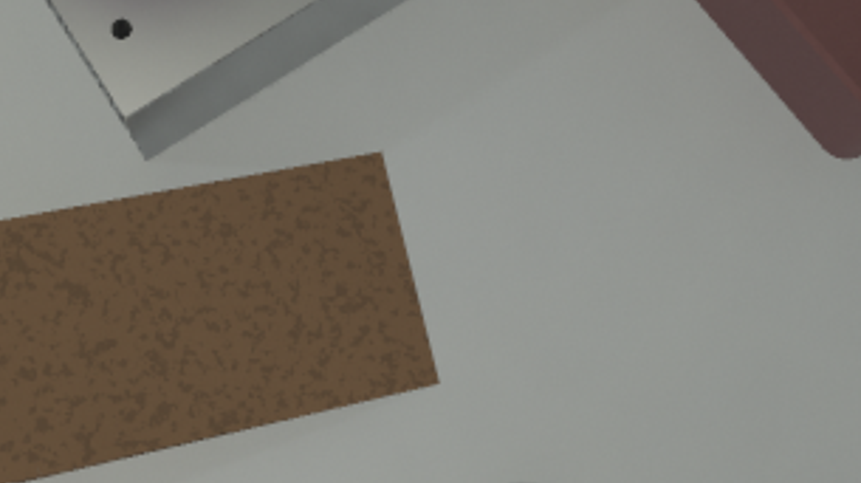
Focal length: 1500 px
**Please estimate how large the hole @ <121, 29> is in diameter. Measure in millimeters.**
about 5 millimeters

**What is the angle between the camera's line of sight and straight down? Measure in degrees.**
about 9 deg

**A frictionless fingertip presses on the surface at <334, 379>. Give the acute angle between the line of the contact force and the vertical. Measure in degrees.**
about 14 deg

